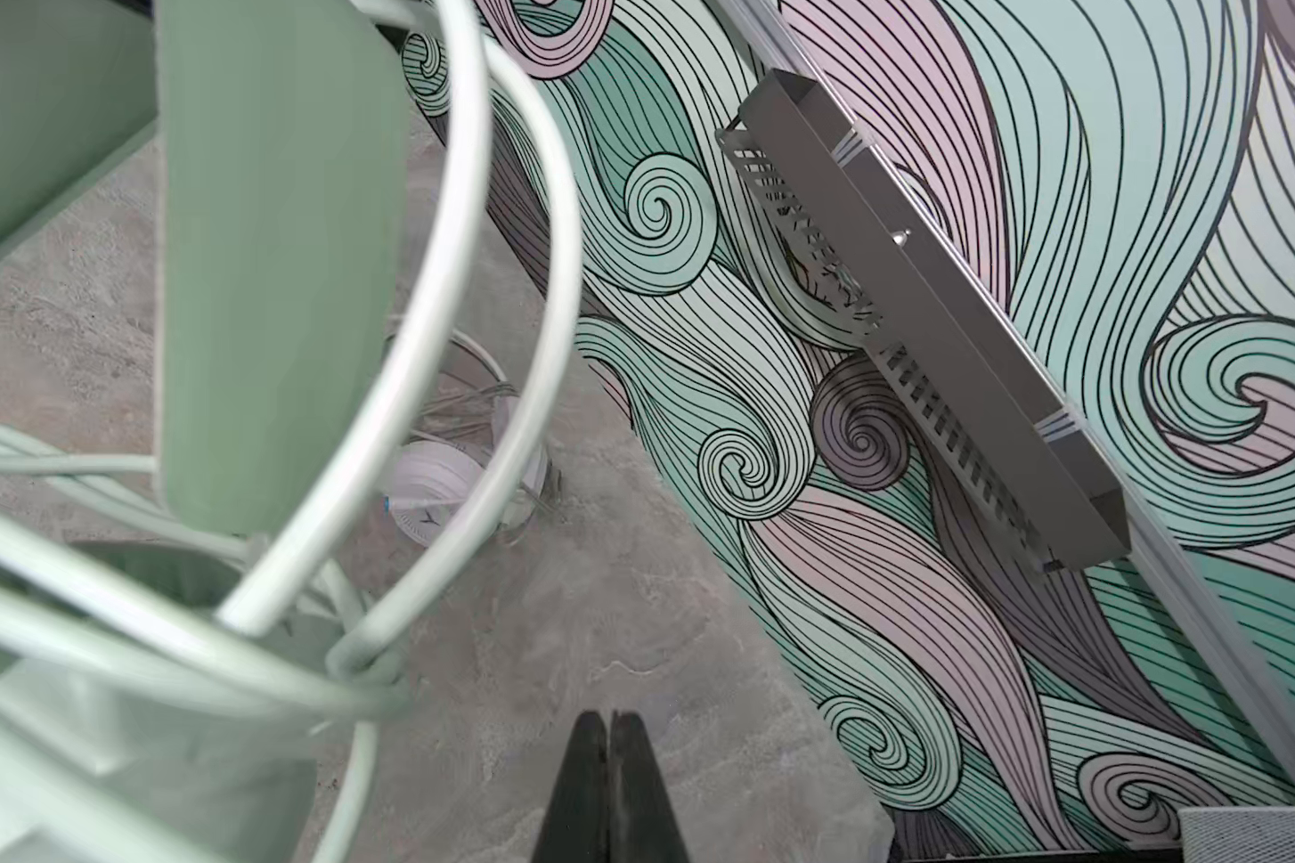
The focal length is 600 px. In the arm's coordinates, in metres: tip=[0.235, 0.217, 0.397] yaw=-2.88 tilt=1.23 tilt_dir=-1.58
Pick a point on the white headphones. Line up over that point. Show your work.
White headphones: at (447, 462)
Spot straight below the gripper: (598, 743)
Error right in the picture ≈ 0.080 m (measured parallel to the ground, though from here the point appears left of the landing spot)
Error up in the picture ≈ 0.235 m
Picture right, in the arm's axes = (cos(yaw), sin(yaw)) = (cos(-2.88), sin(-2.88)) = (-0.966, -0.259)
Picture up, in the arm's axes = (-sin(yaw), cos(yaw)) = (0.259, -0.966)
Move = error right * picture right + error up * picture up = 0.080 * (-0.966, -0.259) + 0.235 * (0.259, -0.966) = (-0.016, -0.248) m
Target = tip + move = (0.235, 0.217) + (-0.016, -0.248) = (0.219, -0.031) m
Length of the move = sqrt((-0.016)^2 + (-0.248)^2) = 0.249 m
Lined up already (within 0.02 m)? 0.249 >= 0.02, so no
